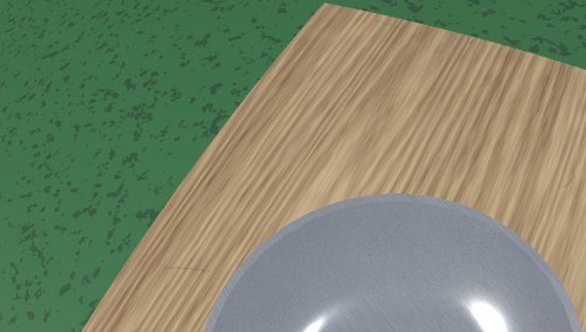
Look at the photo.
Relative to the camera, pixel column 425, row 248 sits at a depth of 7 inches.
The difference in camera distance, pixel column 520, row 110 minus pixel column 536, row 289, is 3 inches.
The direct distance between pixel column 520, row 110 and pixel column 407, row 329 works out to 4 inches.
The straight-line distance between pixel column 382, row 2 and pixel column 502, row 312 is 7 inches.
Between pixel column 407, row 329 and pixel column 382, row 2, the nearer to the camera turns out to be pixel column 407, row 329.
The depth of pixel column 502, row 312 is 6 inches.
The distance between the lens and pixel column 461, row 237 is 7 inches.
